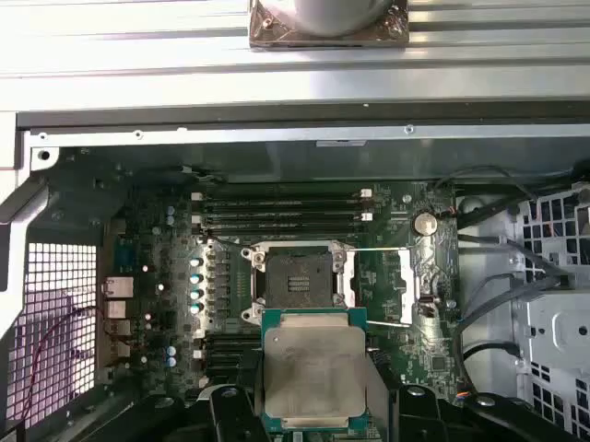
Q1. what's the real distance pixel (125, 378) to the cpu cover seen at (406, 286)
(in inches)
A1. 10.1 inches

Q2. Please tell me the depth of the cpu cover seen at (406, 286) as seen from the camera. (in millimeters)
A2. 324 millimeters

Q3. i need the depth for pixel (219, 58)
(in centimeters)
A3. 37.1 centimeters

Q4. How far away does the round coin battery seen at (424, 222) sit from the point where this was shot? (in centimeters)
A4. 32.3 centimeters

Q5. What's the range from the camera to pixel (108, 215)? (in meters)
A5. 0.279 meters

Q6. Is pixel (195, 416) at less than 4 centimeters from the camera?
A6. No

